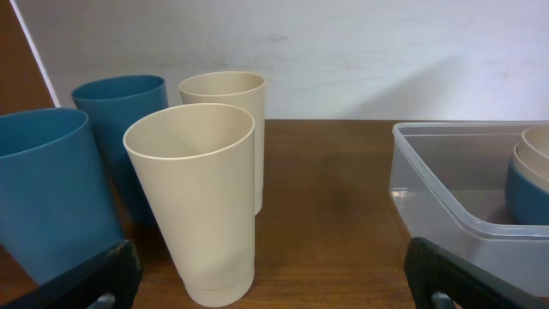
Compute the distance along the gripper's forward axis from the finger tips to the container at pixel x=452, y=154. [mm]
Something like 264 mm.
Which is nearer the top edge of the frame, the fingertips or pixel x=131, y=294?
The fingertips are closer to the top edge than pixel x=131, y=294.
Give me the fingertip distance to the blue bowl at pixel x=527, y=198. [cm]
roughly 33.9 cm
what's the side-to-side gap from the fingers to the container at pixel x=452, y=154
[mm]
From here, 237 mm right.
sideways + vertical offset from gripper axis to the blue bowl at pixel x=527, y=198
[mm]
The gripper should go 271 mm right and 101 mm down.
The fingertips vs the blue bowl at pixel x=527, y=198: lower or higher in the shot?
The fingertips are lower in the shot.
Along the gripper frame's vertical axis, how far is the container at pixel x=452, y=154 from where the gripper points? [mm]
Move the gripper 91 mm down.
